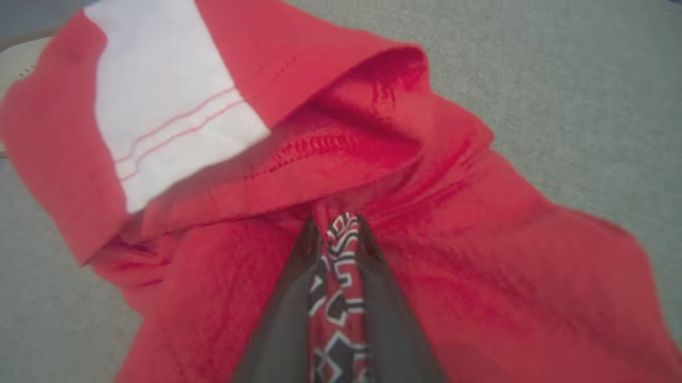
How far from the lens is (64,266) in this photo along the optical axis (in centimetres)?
11.5

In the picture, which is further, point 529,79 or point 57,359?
point 529,79

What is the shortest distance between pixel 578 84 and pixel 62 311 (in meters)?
0.28

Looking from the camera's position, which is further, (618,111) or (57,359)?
(618,111)

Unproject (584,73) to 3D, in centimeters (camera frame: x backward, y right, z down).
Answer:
(-14.2, 14.0, -7.5)

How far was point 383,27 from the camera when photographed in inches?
5.86

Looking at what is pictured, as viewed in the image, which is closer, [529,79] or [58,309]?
[58,309]

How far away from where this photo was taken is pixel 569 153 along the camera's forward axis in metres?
0.12

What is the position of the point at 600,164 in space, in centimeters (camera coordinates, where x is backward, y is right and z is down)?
(-12.4, 12.9, -1.9)

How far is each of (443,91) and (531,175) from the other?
0.196 ft

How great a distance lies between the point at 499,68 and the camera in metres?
0.14

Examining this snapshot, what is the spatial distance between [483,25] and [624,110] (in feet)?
0.30

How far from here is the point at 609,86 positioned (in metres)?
0.14

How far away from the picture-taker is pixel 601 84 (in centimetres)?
14.0

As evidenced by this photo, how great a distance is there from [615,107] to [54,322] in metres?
0.30

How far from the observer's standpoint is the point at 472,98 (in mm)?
134

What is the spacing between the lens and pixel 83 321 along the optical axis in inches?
4.26
